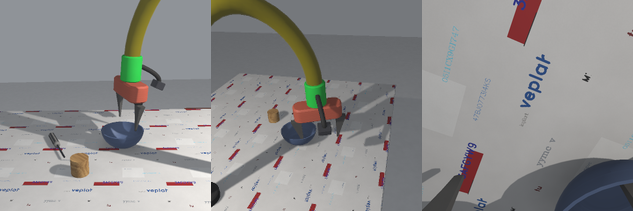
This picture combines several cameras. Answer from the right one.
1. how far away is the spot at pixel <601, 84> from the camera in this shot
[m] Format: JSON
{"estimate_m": 0.131}
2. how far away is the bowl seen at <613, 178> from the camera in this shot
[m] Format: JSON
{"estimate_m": 0.113}
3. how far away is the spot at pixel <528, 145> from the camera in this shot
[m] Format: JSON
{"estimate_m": 0.156}
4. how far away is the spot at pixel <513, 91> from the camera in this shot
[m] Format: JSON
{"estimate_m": 0.136}
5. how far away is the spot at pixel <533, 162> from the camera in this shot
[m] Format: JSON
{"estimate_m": 0.164}
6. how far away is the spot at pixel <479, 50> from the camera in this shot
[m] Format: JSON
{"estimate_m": 0.124}
